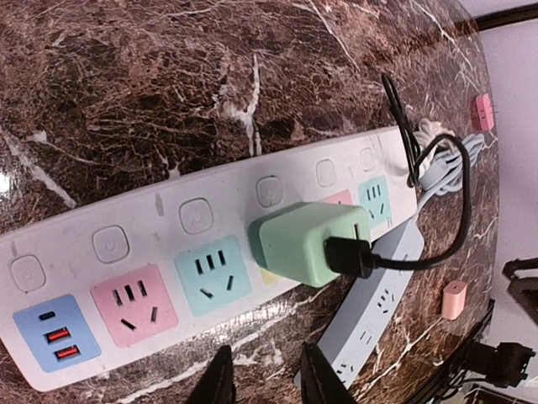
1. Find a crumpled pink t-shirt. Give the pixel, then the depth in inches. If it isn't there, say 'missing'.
missing
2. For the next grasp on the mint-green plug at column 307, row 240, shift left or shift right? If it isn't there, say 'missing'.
The answer is right.
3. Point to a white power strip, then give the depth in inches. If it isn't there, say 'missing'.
column 168, row 215, 5 inches
